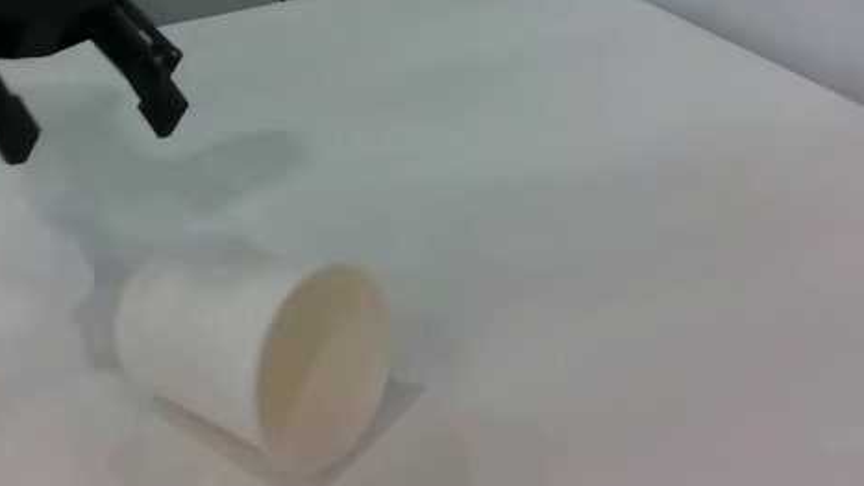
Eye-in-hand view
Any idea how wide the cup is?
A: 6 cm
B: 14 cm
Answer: A
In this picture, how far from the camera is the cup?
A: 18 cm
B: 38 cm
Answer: B
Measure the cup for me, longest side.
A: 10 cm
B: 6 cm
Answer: A
